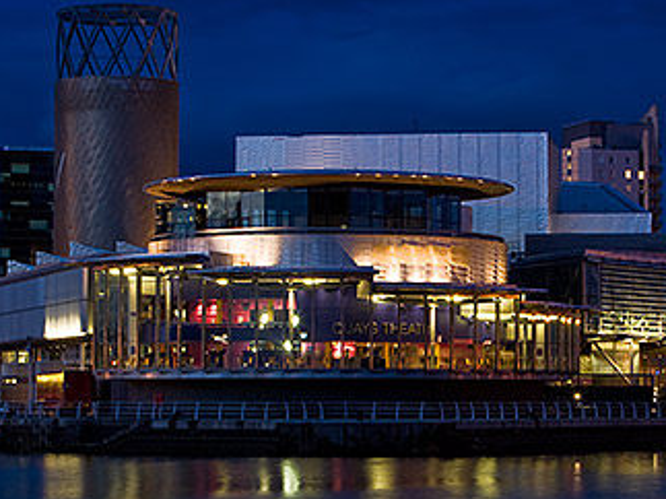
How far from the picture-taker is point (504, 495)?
246ft

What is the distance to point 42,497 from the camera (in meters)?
75.7

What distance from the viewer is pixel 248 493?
75717 mm

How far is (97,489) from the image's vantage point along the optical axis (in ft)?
259
